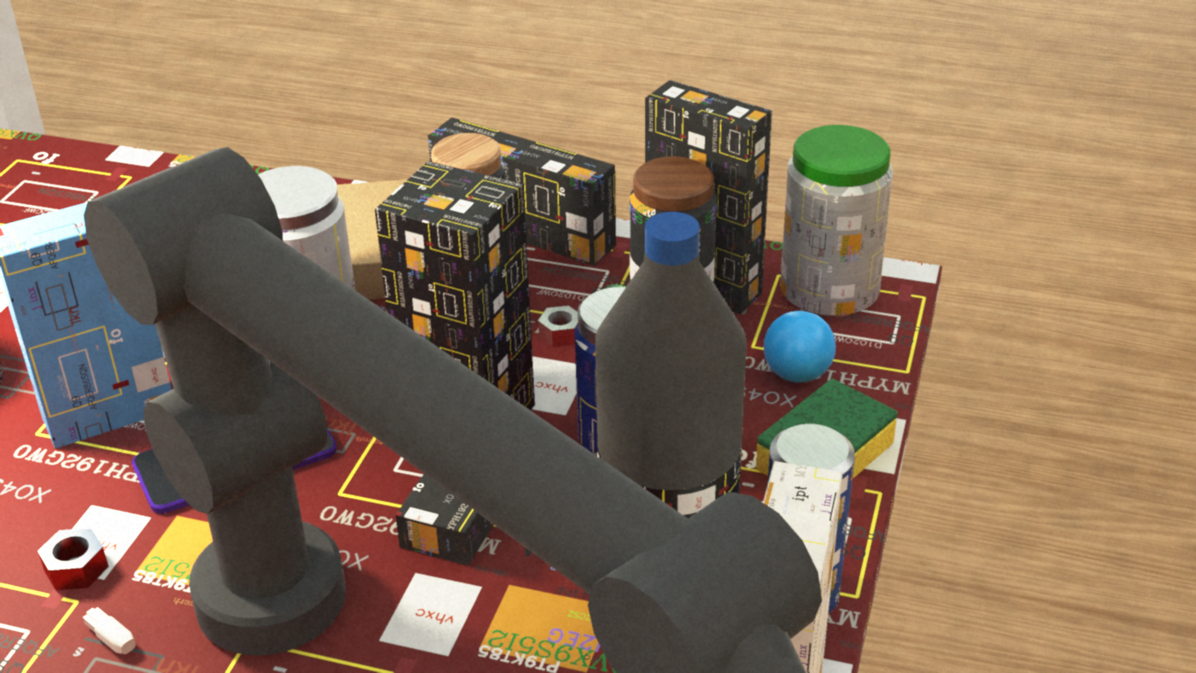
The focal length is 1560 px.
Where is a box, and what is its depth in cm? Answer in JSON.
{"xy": [462, 271], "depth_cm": 107.5}
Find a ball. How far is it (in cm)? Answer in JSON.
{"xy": [800, 347], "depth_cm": 120.5}
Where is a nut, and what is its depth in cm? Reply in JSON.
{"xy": [558, 325], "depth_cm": 128.1}
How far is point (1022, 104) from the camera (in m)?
3.432
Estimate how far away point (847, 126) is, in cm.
128.3
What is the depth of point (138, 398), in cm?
120.6
